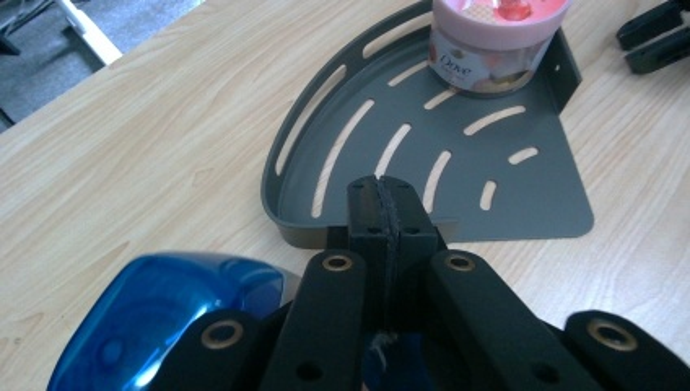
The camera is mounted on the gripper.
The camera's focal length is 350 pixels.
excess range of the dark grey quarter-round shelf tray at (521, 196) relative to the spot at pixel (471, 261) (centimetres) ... 17.5
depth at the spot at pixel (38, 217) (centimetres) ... 28.7
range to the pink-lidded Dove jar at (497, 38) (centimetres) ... 24.0
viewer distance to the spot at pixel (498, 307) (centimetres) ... 6.2
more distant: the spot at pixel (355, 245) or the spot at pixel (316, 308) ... spot at pixel (355, 245)
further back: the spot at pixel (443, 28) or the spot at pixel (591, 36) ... spot at pixel (591, 36)
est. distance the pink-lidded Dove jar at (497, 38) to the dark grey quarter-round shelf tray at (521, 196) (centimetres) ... 11.1
